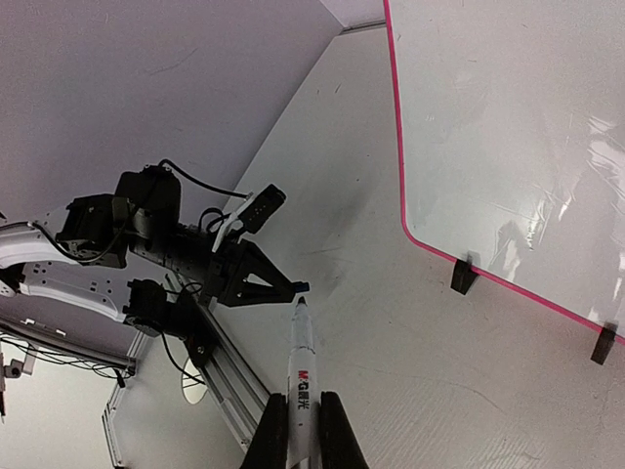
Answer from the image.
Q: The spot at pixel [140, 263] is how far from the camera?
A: 71.9 cm
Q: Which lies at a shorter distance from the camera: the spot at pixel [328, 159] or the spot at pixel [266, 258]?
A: The spot at pixel [266, 258]
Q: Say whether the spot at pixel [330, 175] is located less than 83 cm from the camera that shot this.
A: Yes
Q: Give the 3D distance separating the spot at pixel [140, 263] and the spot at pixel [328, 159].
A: 49.1 cm
